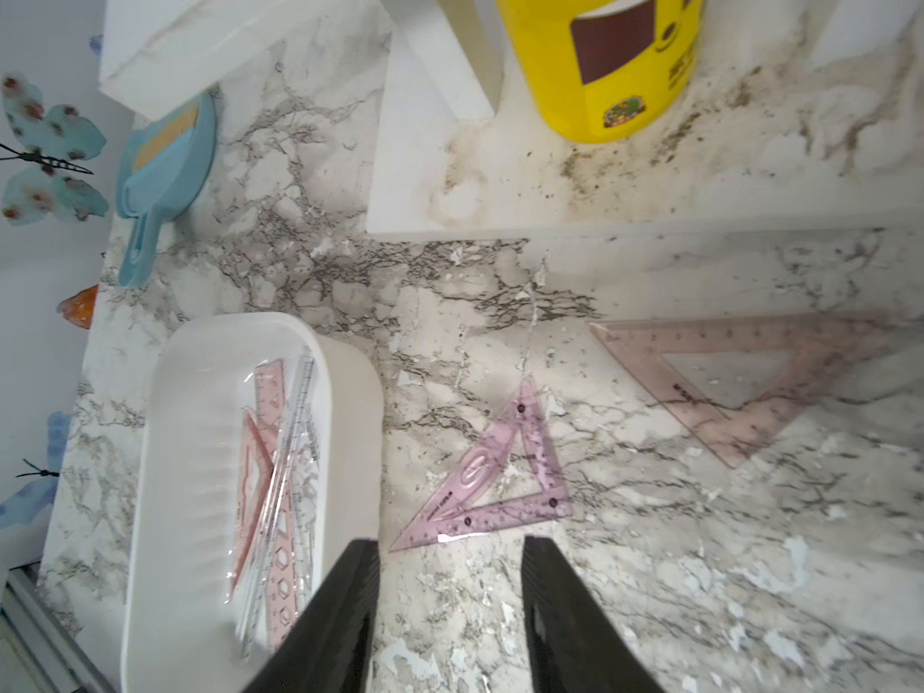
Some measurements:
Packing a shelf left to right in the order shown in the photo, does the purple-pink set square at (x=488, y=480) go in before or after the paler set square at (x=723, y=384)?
before
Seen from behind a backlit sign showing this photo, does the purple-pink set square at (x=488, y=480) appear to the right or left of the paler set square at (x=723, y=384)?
right
